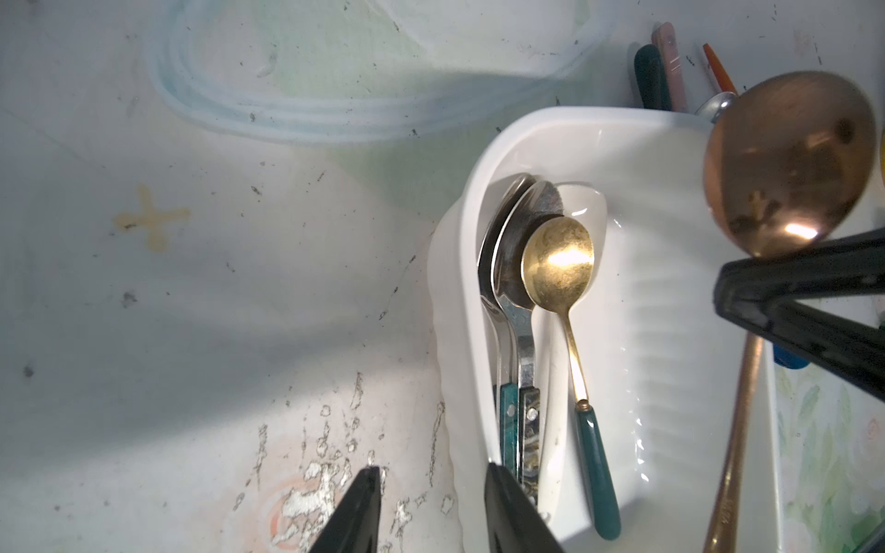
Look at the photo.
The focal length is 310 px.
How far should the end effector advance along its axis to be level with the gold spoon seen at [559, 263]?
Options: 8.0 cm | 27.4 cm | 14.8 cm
8.0 cm
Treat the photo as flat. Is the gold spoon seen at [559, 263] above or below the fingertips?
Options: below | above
above
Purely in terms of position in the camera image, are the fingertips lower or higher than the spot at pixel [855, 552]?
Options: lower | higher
higher
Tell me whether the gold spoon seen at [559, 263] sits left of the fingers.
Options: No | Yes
No
